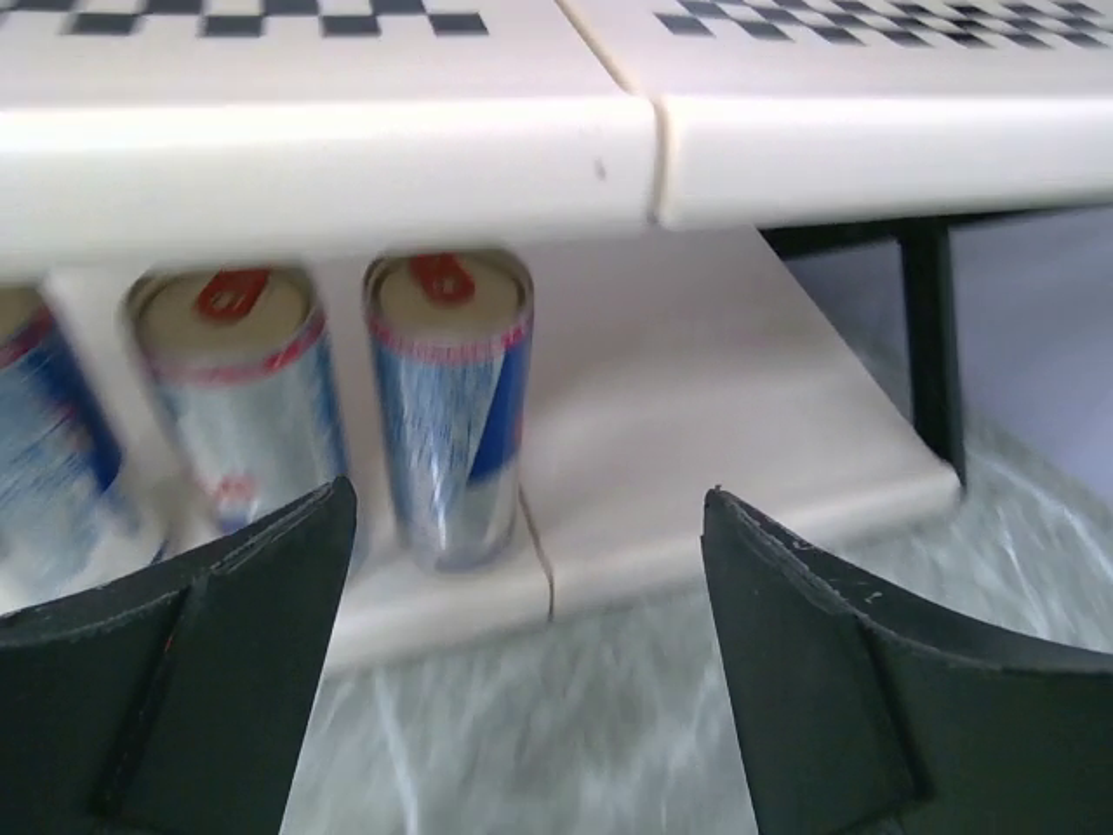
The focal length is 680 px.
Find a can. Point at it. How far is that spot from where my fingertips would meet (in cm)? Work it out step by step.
Where the fingertips would meet: at (527, 503), depth ≈ 14.9 cm
Can: at (449, 317), depth ≈ 19.3 cm
Forward = object depth - fingertip depth = 19.3 - 14.9 = 4.4 cm
Right of the fingertips ≈ -2.4 cm
Down from the fingertips ≈ -4.7 cm
Straight-line distance = sqrt(forward^2 + right^2 + down^2) = sqrt(4.4^2 + (-2.4)^2 + (-4.7)^2) = 6.9 cm
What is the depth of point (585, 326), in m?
0.401
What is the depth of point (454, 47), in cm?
14.7
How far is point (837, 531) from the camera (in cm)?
34.3
